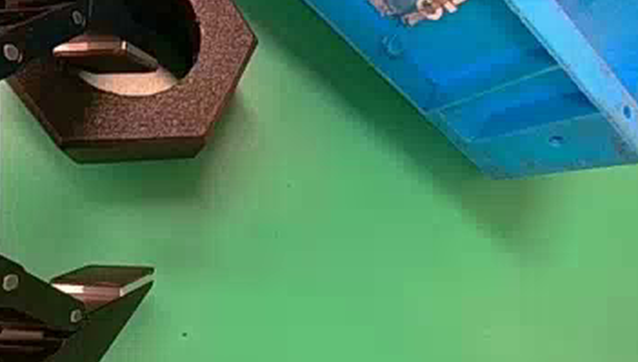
The spot at x=177, y=251 has a depth from the camera of 19 centimeters.
The image puts the spot at x=84, y=199 at a depth of 18 centimeters.
Of the spot at x=391, y=46 and the spot at x=77, y=160, the one in front from the camera's view is the spot at x=77, y=160.
